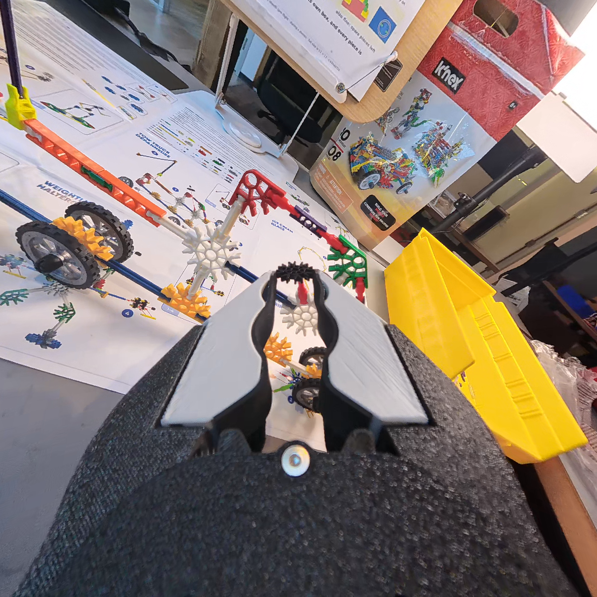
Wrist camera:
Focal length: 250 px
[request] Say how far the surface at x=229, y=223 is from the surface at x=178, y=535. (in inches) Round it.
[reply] approx. 5 inches
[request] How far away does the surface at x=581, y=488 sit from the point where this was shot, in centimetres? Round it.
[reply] approx. 30 centimetres
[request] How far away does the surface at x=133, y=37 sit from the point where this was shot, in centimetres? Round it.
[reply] approx. 44 centimetres
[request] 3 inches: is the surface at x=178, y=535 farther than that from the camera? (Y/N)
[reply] N
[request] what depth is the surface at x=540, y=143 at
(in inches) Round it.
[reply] approx. 18 inches
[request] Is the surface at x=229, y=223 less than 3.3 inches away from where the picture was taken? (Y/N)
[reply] N
